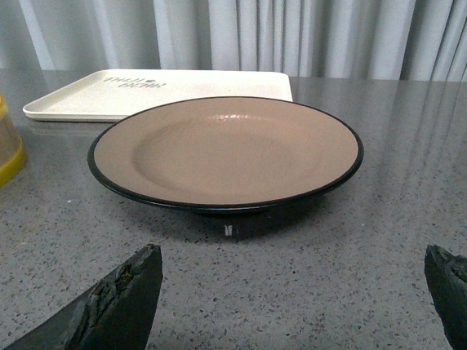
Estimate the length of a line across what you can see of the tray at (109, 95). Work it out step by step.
Actual size: about 38.0 cm
Edge pixels: (47, 95), (291, 95)
Size in the image = 291 - 47 = 244 px
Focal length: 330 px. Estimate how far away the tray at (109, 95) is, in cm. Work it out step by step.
Distance = focal length * actual size / size in the image = 330 * 38.0 / 244 = 51.4 cm
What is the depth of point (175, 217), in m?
0.259
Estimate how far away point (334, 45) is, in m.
0.652
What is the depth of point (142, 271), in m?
0.086
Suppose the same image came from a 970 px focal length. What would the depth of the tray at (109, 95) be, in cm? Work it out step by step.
Distance = focal length * actual size / size in the image = 970 * 38.0 / 244 = 151.1 cm
